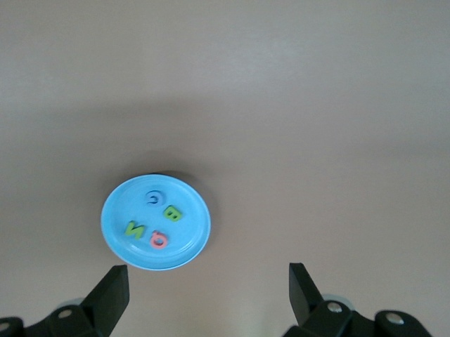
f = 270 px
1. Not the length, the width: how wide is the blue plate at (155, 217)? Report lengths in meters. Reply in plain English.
The blue plate at (155, 217) is roughly 0.199 meters across.
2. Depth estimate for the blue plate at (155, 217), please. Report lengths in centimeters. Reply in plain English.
The distance between the lens and the blue plate at (155, 217) is 51.9 centimeters.
